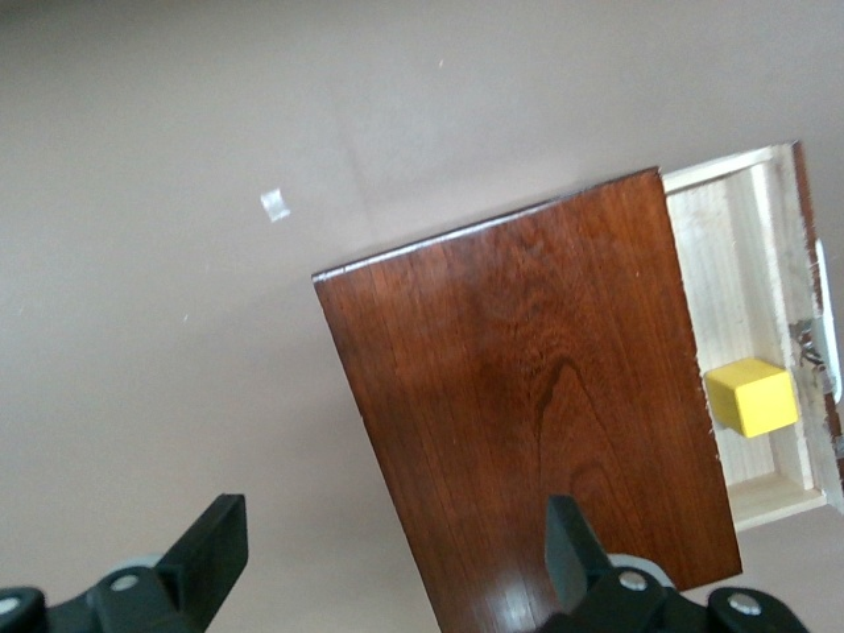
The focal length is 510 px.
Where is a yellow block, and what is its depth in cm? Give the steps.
Position in the image: (752, 397)
Edge pixels: (742, 358), (761, 435)
Span in the image = sqrt((761 - 742)^2 + (435 - 358)^2) = 79 px
Physical span ≈ 7.0 cm
Distance from the camera = focal length * physical span / span in the image = 510 * 7.0 / 79 = 45.2 cm
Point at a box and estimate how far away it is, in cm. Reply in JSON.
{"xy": [529, 394], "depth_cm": 38.4}
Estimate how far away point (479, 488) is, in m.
0.40
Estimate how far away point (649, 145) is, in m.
0.55
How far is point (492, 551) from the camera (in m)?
0.41
